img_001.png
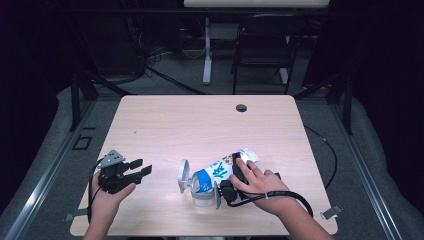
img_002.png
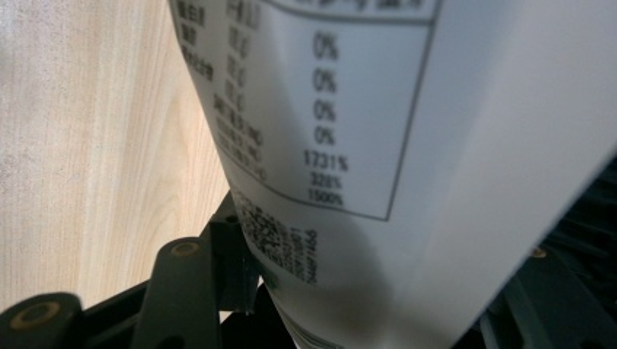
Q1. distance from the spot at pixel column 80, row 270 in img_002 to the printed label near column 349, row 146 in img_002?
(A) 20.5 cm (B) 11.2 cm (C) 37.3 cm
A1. A

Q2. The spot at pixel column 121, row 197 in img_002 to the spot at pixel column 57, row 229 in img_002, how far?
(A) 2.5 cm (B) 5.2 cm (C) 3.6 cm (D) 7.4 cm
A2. C

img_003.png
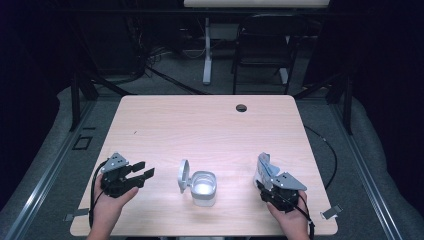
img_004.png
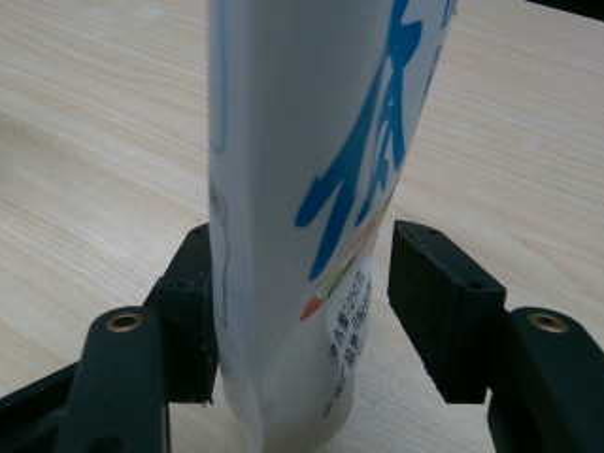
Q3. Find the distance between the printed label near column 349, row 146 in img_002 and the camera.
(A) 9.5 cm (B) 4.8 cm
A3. B

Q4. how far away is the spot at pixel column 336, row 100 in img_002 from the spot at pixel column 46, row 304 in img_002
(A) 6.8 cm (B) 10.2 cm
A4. A

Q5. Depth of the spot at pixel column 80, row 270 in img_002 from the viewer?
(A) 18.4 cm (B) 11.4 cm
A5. A

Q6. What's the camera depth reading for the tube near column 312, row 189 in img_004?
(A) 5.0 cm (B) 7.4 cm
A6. A

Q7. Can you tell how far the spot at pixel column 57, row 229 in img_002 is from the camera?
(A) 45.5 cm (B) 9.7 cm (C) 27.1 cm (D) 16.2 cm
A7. D

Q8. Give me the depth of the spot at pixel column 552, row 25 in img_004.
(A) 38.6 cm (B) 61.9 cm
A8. A

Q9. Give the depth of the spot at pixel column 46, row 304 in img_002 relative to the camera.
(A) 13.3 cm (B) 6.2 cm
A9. B

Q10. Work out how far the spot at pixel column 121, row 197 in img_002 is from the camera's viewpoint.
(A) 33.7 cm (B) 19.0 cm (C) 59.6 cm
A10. B

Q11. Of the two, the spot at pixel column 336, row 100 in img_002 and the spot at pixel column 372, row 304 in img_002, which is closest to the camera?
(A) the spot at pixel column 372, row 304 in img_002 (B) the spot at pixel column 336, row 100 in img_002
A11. B

